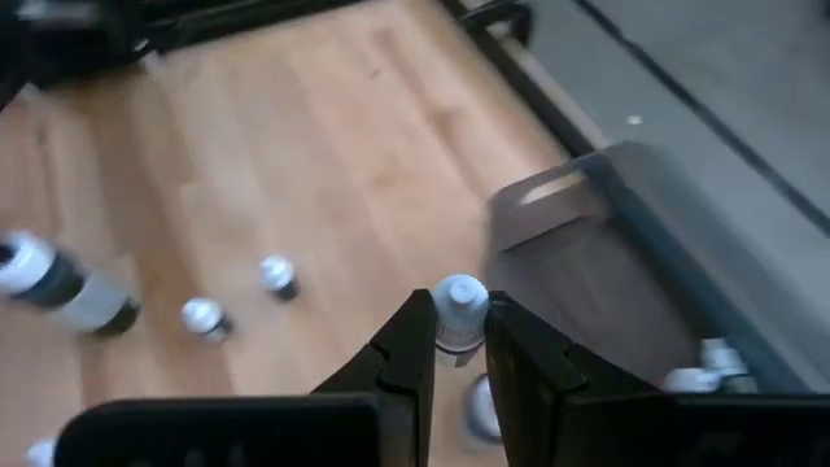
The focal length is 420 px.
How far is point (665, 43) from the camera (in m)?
1.83
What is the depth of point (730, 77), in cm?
174.6
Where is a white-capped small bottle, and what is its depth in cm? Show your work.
Location: (205, 319)
Opposite edges: (200, 334), (215, 303)
Apparent size = sqrt((215 - 200)**2 + (334 - 303)**2) = 34 px
Physical size ~ 2.1 cm
Depth = focal length * physical size / apparent size = 420 * 2.1 / 34 = 25.9 cm
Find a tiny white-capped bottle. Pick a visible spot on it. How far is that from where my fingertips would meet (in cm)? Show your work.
Where the fingertips would meet: pixel (462, 308), depth ~ 10.9 cm
Tiny white-capped bottle: pixel (278, 267), depth ~ 27.3 cm
Ahead = object depth - fingertip depth = 27.3 - 10.9 = 16.4 cm
Right of the fingertips ~ -10.4 cm
Down from the fingertips ~ 0.2 cm
Distance = sqrt(ahead**2 + right**2 + down**2) = sqrt(16.4**2 + (-10.4)**2 + 0.2**2) = 19.4 cm
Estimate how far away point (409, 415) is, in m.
0.06
